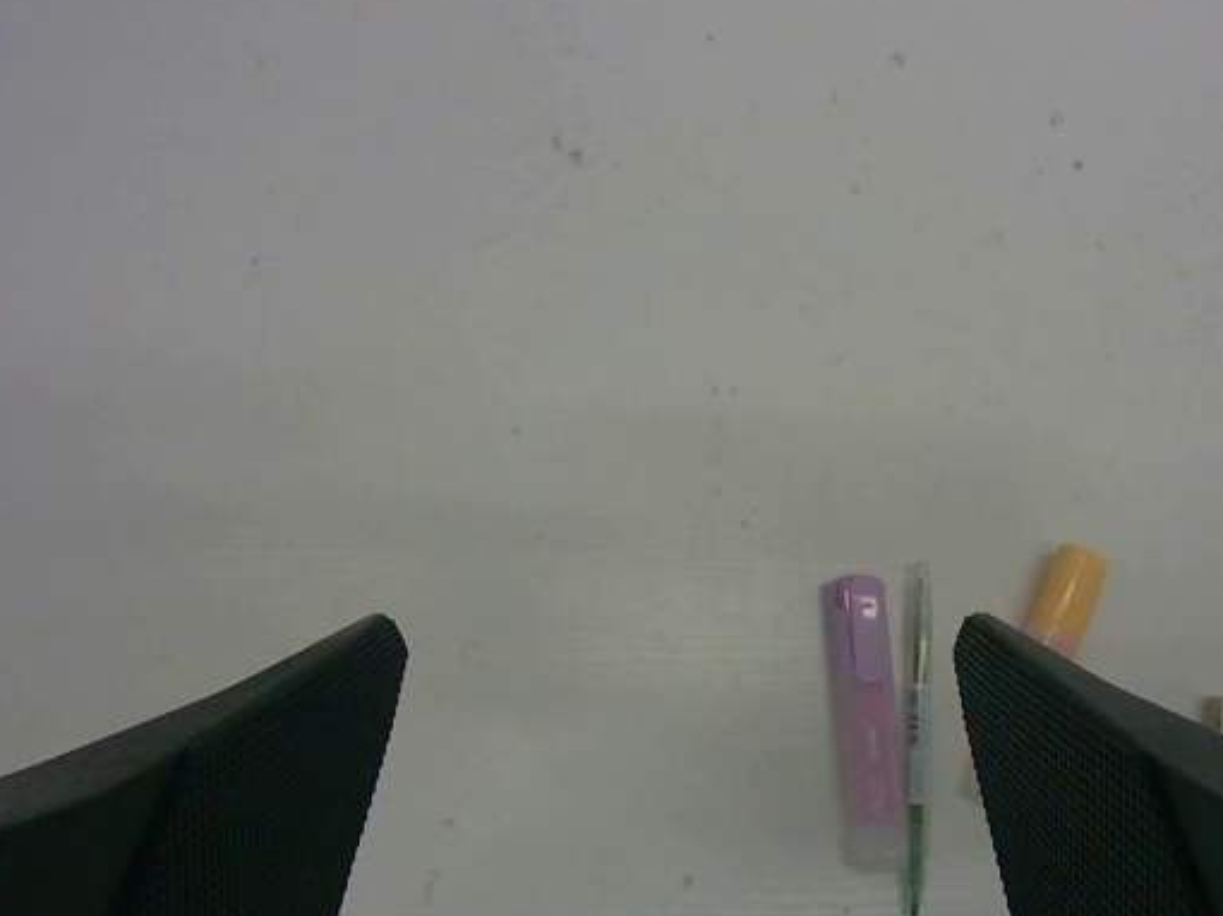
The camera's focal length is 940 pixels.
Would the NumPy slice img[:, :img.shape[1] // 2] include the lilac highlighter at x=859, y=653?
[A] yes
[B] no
B
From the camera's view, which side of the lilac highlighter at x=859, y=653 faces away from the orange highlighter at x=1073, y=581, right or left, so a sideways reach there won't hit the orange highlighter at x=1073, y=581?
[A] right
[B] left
B
